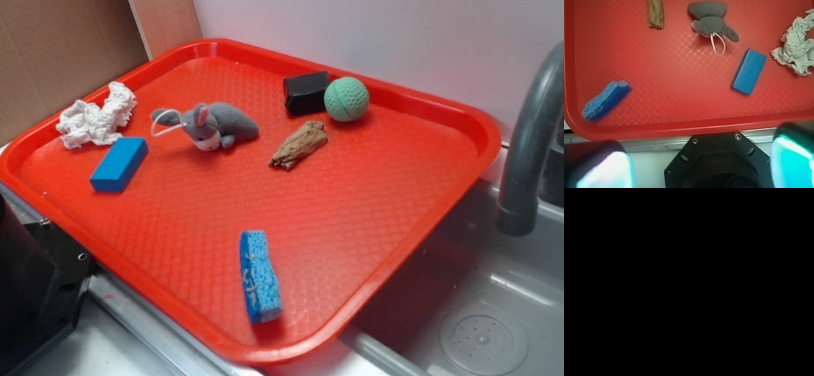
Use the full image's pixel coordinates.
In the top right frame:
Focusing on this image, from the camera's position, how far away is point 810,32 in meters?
0.26

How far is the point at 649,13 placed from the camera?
27.6 centimetres

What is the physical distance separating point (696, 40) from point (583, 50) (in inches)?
6.77

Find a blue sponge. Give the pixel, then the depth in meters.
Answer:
(607, 100), 0.276 meters

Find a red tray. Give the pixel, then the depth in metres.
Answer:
(619, 57), 0.290 metres

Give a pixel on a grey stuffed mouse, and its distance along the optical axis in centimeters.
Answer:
(711, 21), 24.3 centimeters

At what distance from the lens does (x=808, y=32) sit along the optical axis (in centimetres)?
25.5

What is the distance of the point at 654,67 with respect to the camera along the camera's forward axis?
0.937 feet

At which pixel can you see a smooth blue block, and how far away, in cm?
(748,72), 26.4 cm

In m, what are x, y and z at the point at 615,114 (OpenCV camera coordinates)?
(-0.106, 0.030, 0.289)

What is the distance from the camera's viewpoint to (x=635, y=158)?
28.8 cm

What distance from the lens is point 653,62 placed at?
0.938 feet

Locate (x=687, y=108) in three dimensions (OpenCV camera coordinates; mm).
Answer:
(-2, 21, 282)

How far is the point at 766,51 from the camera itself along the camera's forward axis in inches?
10.63

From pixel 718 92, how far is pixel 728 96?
0.64 inches

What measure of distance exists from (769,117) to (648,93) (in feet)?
0.58

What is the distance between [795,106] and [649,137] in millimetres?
211

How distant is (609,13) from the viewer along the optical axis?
0.29 metres
